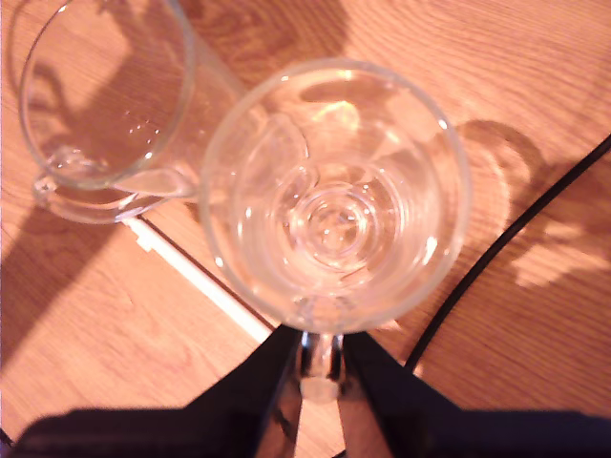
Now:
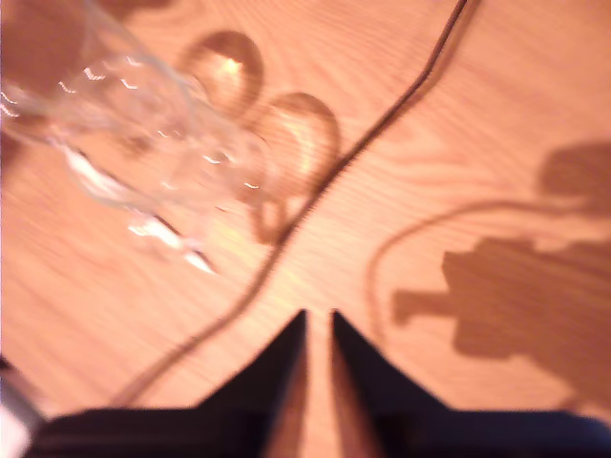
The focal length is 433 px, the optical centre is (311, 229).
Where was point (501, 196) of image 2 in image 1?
out of view
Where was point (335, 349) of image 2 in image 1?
on the gripper
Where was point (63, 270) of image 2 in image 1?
[123, 372]
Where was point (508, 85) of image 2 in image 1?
out of view
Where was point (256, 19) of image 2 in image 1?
[367, 49]
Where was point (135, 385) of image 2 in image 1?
out of view
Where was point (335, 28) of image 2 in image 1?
[479, 52]
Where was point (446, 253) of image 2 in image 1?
out of view
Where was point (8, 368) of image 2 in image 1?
out of view
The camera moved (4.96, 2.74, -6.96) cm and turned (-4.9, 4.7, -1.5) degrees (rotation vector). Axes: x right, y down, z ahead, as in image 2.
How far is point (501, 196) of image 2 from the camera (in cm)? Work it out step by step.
Same point in image 1: out of view, so can't triangulate
Depth by eye ~ 24.8 cm
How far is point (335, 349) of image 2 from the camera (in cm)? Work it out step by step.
Same point in image 1: it moves with the camera, so can't triangulate
Depth by eye ~ 10.6 cm
